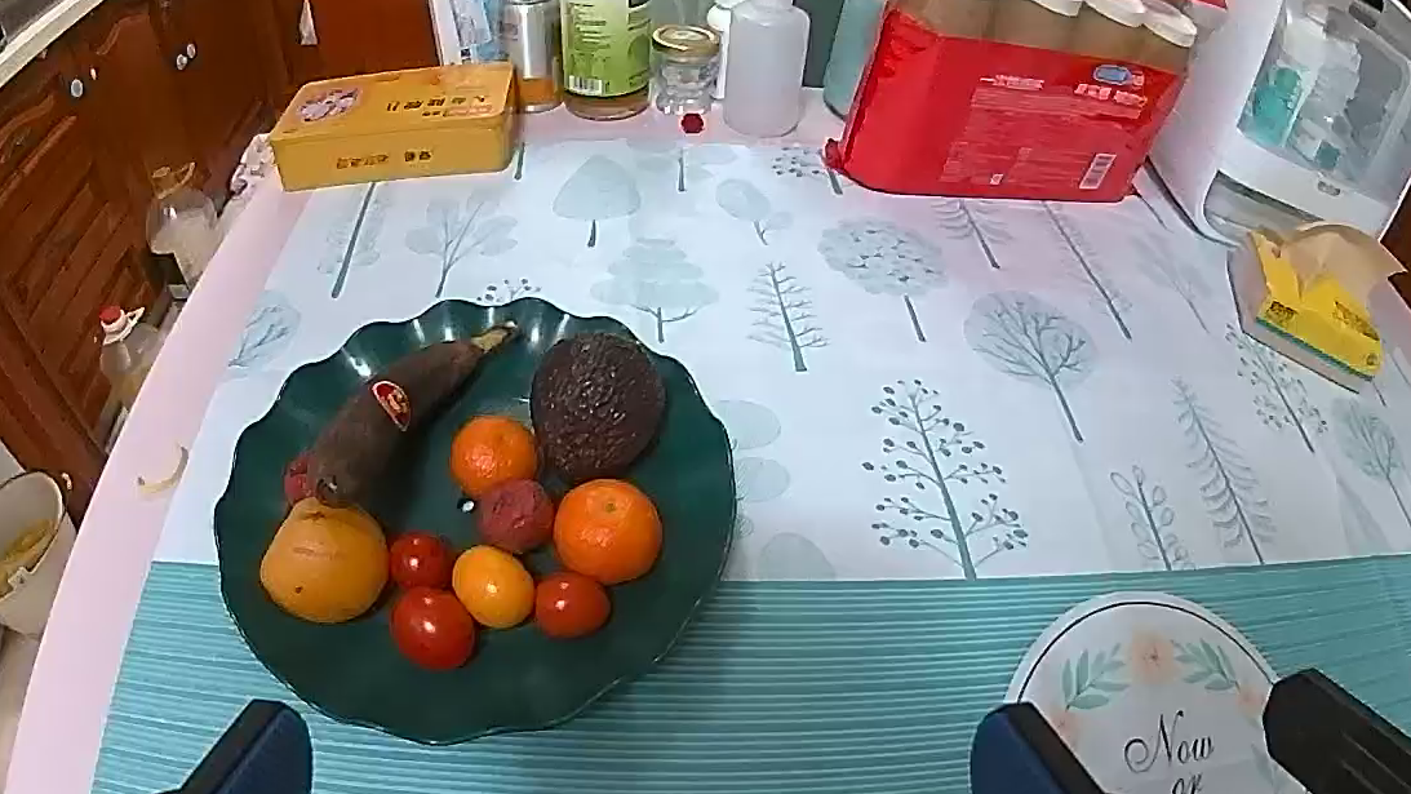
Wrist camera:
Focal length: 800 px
In a list sorted by decreasing x-coordinate, would an object exactly at the image centre come after or before the dark brown banana at x=406, y=416? Format: JSON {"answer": "before"}
Would a right-to-left scan of this photo reach the large orange fruit at x=325, y=566 before the rough dark avocado at x=594, y=406? Format: JSON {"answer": "no"}
After exchanging the two side halves of this picture, would the right half contain the large orange fruit at x=325, y=566? Format: JSON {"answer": "yes"}
